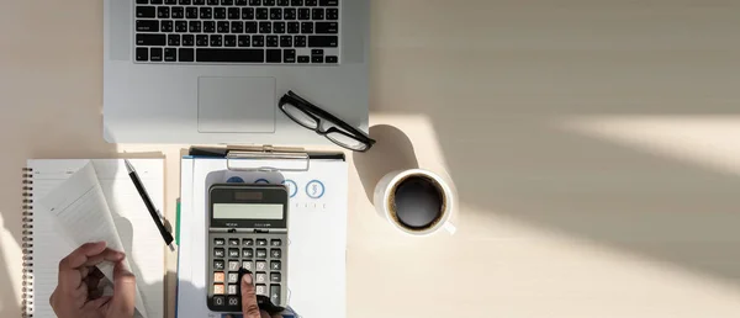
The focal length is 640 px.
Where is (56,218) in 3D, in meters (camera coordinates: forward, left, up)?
(0.87, 0.43, -0.08)

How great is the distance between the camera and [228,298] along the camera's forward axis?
0.86 metres

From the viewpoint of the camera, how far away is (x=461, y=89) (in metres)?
0.89

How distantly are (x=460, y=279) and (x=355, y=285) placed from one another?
148 mm

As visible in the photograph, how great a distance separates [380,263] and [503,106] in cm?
28

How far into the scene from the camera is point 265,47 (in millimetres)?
868

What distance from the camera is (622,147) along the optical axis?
90 cm

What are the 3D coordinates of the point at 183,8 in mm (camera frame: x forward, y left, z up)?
(863, 254, 205)

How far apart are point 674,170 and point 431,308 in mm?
396

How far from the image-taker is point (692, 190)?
0.90 metres

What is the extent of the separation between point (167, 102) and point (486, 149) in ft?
1.46

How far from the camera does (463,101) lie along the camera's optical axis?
893mm

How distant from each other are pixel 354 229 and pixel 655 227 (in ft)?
1.40

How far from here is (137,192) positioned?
89cm

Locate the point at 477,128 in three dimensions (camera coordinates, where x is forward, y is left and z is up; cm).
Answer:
(90, -15, 4)

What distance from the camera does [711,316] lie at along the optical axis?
2.97 ft

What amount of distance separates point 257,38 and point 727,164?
26.9 inches

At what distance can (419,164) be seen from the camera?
89cm
